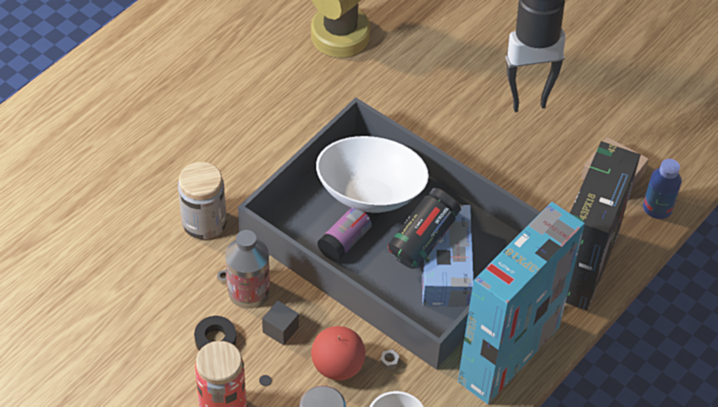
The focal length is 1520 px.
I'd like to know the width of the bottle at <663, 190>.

About 0.05 metres

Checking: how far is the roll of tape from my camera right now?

About 2.36 metres

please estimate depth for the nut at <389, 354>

About 2.34 metres

